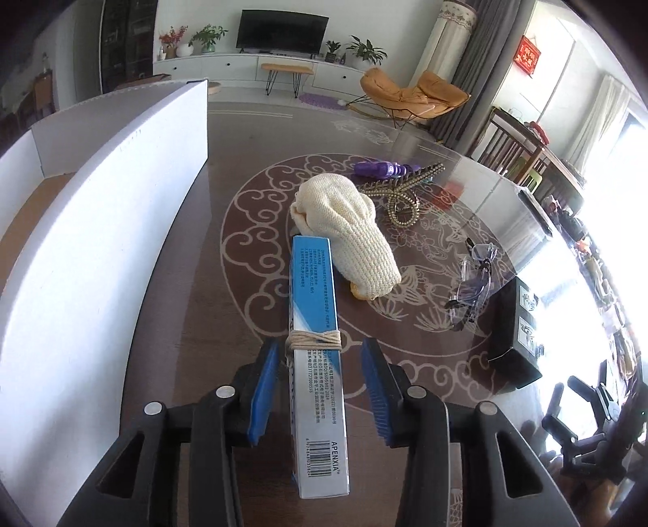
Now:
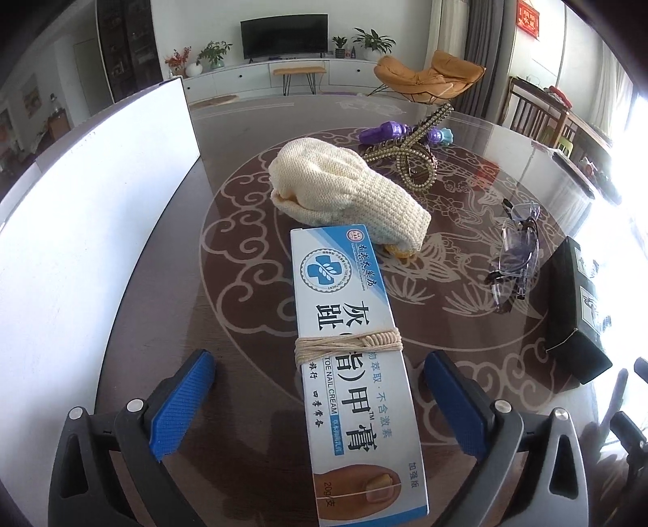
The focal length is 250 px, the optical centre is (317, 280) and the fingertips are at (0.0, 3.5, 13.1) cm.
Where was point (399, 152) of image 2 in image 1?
[392, 194]
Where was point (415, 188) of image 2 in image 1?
[399, 224]
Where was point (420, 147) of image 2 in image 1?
[410, 193]
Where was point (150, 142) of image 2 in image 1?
[175, 145]
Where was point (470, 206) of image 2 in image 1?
[439, 243]
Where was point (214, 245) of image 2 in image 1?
[234, 255]
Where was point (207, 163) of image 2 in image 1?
[215, 168]
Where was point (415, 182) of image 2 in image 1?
[399, 219]
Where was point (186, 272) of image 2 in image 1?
[207, 276]
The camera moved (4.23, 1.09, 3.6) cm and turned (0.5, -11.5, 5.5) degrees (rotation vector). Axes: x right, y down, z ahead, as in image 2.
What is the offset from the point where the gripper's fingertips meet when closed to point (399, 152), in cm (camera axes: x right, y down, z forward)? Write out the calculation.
Same point in image 1: (392, 194)
Lens distortion: too large to triangulate
Estimated depth ~ 16.9 cm
Right of the camera ~ 6.4 cm
Down from the camera ~ -10.0 cm
From the fingertips = (right, down, depth) - fingertips = (6.4, -10.0, 16.9) - (0.0, 3.5, 13.1) = (6.4, -13.5, 3.8) cm
Would the fingertips close on that exact spot? no
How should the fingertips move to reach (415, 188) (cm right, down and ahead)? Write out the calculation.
Same point in image 1: (399, 224)
Lens distortion: too large to triangulate
Estimated depth ~ 18.2 cm
Right of the camera ~ 8.0 cm
Down from the camera ~ -7.5 cm
From the fingertips = (right, down, depth) - fingertips = (8.0, -7.5, 18.2) - (0.0, 3.5, 13.1) = (8.0, -11.0, 5.1) cm
Would the fingertips close on that exact spot? no
